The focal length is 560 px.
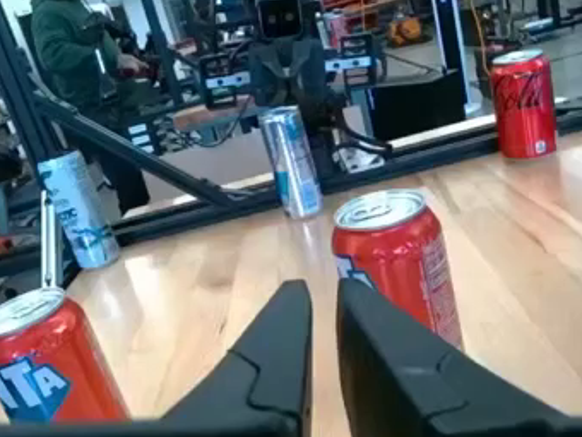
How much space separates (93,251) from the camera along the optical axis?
71.5 centimetres

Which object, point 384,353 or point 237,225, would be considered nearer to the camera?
point 384,353

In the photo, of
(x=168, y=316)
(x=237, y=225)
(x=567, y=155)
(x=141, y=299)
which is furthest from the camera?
(x=237, y=225)

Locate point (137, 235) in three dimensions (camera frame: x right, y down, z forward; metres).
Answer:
(-0.219, 0.024, 0.785)

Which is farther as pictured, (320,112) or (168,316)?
(320,112)

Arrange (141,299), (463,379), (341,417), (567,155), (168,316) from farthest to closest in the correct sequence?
1. (567,155)
2. (141,299)
3. (168,316)
4. (341,417)
5. (463,379)

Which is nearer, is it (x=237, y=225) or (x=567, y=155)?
(x=567, y=155)

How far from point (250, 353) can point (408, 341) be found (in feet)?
0.07

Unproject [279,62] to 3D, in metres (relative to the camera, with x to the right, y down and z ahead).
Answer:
(-0.012, -0.158, 0.565)

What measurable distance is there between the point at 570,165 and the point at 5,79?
0.68m

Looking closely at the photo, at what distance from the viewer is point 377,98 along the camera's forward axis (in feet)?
5.73

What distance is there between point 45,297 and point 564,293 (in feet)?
1.17

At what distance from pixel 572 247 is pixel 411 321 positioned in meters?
0.44

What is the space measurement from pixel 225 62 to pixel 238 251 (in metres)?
0.21

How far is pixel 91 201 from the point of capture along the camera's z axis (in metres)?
0.71

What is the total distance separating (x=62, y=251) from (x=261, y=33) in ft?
1.28

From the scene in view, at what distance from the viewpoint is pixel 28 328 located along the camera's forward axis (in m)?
0.30

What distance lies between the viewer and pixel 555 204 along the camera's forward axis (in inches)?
21.72

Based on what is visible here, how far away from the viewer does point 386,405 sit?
71mm

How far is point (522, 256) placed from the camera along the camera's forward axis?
0.48 metres

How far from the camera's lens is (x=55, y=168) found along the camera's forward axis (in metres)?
0.68

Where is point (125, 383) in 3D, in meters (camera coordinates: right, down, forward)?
(-0.136, 0.135, 0.449)

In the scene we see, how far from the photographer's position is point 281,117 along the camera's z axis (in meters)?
0.65
